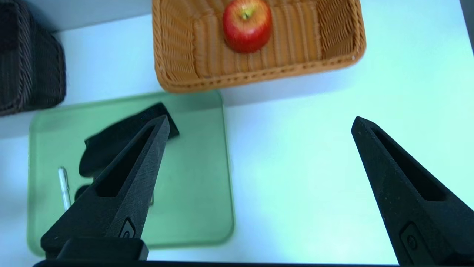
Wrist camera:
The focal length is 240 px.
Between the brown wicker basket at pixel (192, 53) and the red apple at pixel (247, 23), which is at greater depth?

the brown wicker basket

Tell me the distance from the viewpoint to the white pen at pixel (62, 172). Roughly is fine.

44 centimeters

